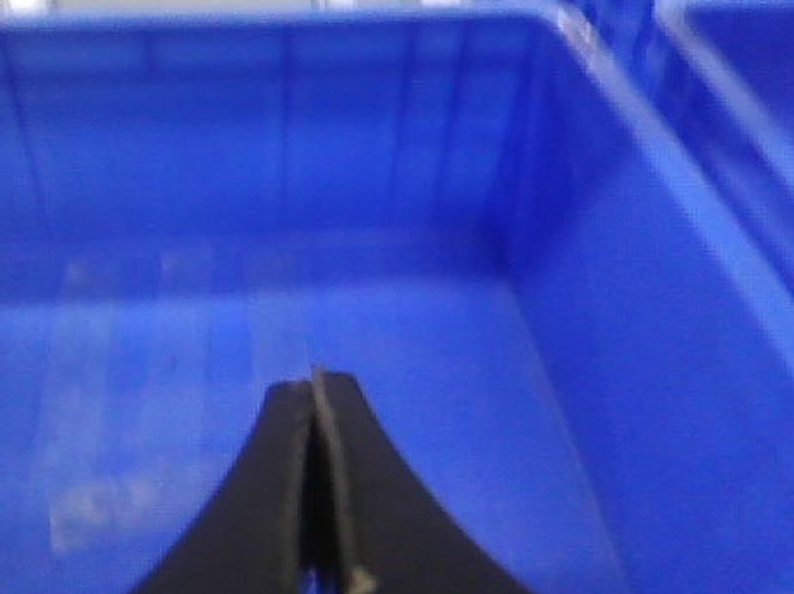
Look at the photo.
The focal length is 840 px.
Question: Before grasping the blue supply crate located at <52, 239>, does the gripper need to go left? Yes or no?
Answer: yes

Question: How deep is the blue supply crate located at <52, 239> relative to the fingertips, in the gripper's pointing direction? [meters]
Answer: around 0.363 meters

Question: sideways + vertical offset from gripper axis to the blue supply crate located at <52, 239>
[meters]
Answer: 0.150 meters to the left / 0.120 meters down

